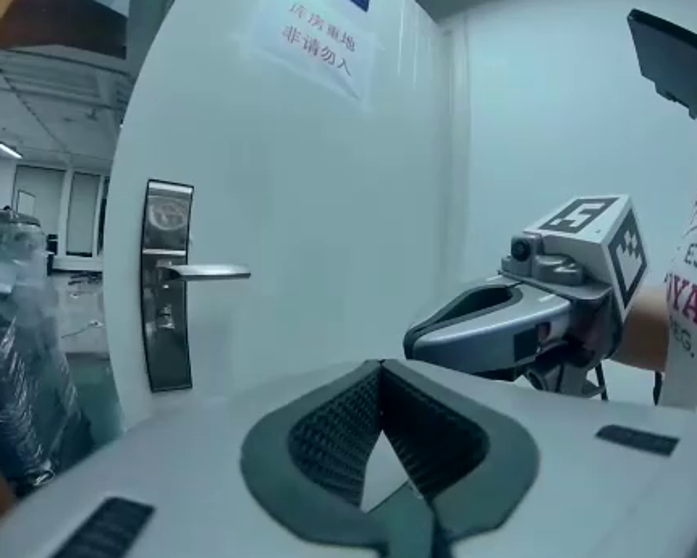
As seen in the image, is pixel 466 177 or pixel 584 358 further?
pixel 466 177

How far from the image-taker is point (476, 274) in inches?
30.70

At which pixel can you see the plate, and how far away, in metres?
(165, 288), 0.351 metres

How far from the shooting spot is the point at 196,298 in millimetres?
391

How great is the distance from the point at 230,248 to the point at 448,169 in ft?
2.527

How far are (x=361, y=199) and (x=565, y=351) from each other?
51.6cm

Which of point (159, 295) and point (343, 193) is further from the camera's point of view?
point (343, 193)

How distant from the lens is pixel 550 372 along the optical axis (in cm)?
14.4

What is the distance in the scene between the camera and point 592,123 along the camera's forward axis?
1.487 feet

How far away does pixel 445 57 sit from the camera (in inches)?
27.57

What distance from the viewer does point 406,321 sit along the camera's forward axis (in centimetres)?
75.0

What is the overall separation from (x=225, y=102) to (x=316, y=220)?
287 mm

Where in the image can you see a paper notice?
[317, 29]

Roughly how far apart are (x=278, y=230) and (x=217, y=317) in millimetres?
195

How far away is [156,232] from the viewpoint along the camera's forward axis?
328 millimetres

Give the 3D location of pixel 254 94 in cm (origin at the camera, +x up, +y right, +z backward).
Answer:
(33.8, -18.7, -37.3)

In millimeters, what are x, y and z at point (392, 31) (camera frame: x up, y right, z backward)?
(767, 114, -525)

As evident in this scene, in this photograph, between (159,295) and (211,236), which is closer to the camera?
(159,295)

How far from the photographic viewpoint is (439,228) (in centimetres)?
79.1
